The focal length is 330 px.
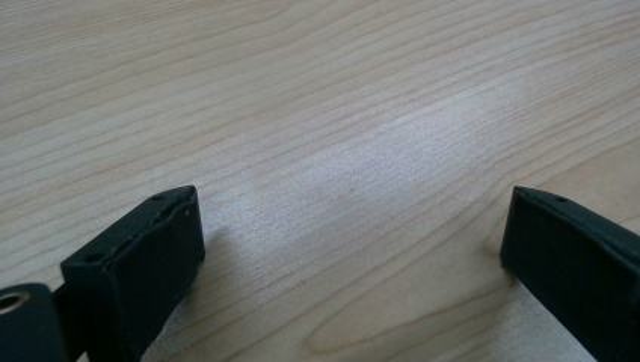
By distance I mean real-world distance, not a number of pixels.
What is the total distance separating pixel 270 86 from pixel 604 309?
0.384 feet

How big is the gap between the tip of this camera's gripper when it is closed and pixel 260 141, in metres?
0.04

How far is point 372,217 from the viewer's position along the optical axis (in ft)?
0.34

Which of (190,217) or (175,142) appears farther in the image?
(175,142)

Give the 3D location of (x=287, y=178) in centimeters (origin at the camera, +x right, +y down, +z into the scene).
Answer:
(-1.1, -0.1, 11.1)

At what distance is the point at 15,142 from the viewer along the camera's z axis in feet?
0.39

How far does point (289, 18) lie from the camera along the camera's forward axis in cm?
14.7

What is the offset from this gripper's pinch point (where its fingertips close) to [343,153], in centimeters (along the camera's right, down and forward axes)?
(-0.1, -1.7, 0.2)

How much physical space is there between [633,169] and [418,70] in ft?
0.27

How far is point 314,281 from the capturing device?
0.315 feet

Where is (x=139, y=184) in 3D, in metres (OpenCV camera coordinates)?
(-0.061, 0.001, 0.110)

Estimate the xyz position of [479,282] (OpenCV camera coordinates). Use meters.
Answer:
(0.047, 0.030, 0.096)

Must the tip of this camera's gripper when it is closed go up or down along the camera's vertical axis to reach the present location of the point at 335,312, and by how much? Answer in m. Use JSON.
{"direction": "down", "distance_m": 0.030}

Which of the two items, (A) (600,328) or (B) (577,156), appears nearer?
(A) (600,328)

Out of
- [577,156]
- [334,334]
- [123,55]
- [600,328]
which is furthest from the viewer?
[123,55]

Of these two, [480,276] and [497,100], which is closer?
[480,276]

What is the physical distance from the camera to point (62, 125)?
0.397 feet

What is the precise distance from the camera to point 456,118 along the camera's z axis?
122 mm

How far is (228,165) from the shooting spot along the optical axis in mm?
114

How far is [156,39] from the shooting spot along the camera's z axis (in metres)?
0.14

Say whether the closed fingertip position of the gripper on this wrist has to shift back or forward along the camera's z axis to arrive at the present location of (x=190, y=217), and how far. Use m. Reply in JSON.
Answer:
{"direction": "back", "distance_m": 0.033}

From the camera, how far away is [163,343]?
0.292 feet

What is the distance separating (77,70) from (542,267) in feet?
0.57

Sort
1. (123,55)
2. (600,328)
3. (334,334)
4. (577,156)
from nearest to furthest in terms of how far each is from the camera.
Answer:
(600,328) < (334,334) < (577,156) < (123,55)

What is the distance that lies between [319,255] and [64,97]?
0.12 meters

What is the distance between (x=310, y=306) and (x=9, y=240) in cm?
9.6

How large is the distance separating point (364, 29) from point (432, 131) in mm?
59
